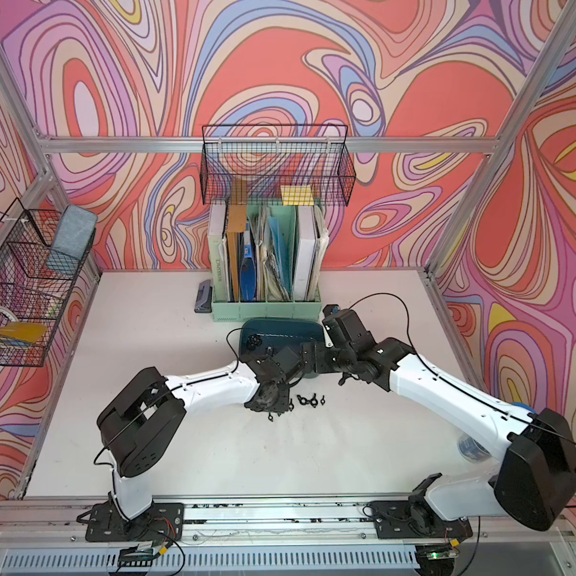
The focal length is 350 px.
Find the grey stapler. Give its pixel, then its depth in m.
(203, 304), 1.084 m
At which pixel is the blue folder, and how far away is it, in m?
(248, 276), 1.023 m
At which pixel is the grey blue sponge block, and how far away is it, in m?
(75, 231), 0.822 m
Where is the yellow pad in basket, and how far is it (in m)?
(24, 331), 0.682 m
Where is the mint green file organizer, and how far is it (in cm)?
(270, 271), 96.5 cm
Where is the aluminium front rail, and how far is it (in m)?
(325, 537), 0.741 m
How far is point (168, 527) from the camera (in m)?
0.736
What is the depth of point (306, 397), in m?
0.930
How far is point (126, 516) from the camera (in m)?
0.614
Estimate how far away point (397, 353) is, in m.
0.592
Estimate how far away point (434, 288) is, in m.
1.235
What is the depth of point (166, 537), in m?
0.727
